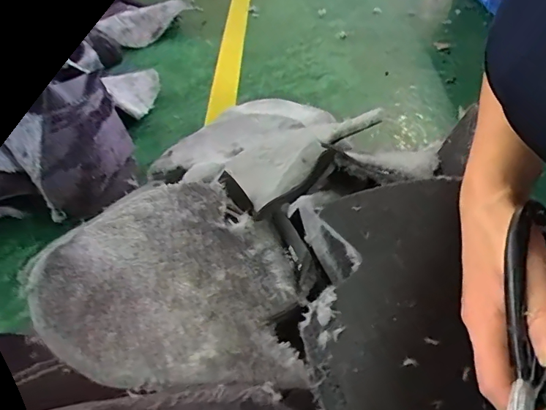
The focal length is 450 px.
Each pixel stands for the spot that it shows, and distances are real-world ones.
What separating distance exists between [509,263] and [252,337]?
17.5 cm

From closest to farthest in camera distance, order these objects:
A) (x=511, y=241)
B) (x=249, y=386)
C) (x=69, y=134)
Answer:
1. (x=511, y=241)
2. (x=249, y=386)
3. (x=69, y=134)

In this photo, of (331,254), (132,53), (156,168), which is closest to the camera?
(331,254)

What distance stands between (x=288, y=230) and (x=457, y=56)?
0.631 m

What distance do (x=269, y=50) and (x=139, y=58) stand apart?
0.923ft

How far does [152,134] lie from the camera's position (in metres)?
0.723

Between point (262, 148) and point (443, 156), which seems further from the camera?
point (262, 148)

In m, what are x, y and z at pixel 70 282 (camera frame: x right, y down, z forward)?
(-0.146, 0.056, 0.327)

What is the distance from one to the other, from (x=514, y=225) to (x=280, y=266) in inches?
7.48

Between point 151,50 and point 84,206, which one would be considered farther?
point 151,50

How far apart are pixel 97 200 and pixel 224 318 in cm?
32.7

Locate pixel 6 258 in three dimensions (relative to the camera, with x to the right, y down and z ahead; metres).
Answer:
(-0.324, 0.066, 0.553)

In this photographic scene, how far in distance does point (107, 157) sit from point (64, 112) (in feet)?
0.250

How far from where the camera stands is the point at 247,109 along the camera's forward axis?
28.94 inches

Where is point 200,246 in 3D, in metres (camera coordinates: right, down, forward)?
(-0.063, 0.036, 0.391)

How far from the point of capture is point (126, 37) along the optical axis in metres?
0.996

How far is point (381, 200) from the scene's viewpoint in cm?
35.3

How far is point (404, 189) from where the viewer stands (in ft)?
1.158

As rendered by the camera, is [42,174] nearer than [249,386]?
No

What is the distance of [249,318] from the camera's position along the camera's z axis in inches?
13.39

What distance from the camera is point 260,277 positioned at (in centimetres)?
37.9

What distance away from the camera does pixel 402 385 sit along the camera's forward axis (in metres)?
0.290

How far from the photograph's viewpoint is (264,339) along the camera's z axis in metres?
0.324
